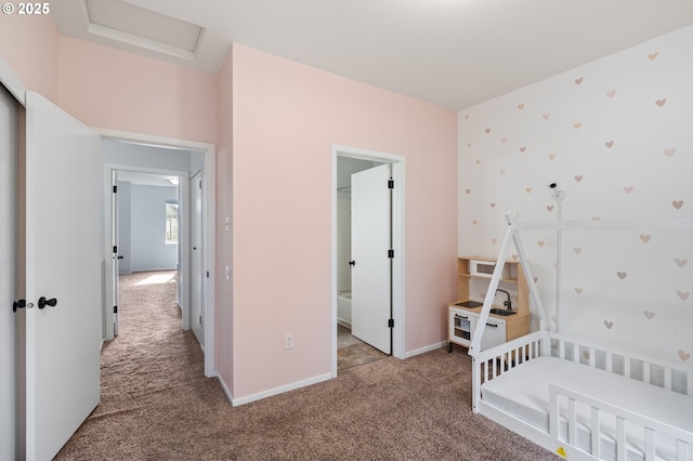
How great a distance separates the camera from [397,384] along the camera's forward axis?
8.64 feet

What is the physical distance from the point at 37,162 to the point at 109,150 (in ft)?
8.69

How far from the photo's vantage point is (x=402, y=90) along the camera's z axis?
10.2 feet

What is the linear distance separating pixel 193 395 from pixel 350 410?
1.25 meters

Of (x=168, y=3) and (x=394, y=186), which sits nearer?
(x=168, y=3)

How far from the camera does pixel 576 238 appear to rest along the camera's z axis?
8.61 ft

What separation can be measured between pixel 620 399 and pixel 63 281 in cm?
344

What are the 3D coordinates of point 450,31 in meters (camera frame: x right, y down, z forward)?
(0.73, -1.39, 2.17)

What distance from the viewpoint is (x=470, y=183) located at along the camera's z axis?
3525 mm

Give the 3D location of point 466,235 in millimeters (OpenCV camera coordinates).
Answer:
(1371, 56, 3562)

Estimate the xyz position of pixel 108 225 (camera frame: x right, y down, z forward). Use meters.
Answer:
(-2.82, -0.06, 3.69)

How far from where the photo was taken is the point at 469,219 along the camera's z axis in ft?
11.6

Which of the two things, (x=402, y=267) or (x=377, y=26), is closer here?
(x=377, y=26)

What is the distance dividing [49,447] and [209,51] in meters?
2.71

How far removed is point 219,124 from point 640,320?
365 centimetres

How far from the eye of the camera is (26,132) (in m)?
1.59

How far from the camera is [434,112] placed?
136 inches

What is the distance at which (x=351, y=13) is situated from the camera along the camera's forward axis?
78.4 inches

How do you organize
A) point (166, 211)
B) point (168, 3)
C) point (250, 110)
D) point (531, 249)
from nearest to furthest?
point (168, 3) < point (250, 110) < point (531, 249) < point (166, 211)

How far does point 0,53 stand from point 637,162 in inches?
150

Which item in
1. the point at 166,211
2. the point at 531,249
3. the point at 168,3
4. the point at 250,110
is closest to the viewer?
the point at 168,3

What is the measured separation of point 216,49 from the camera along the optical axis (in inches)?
93.3

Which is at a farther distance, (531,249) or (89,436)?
(531,249)
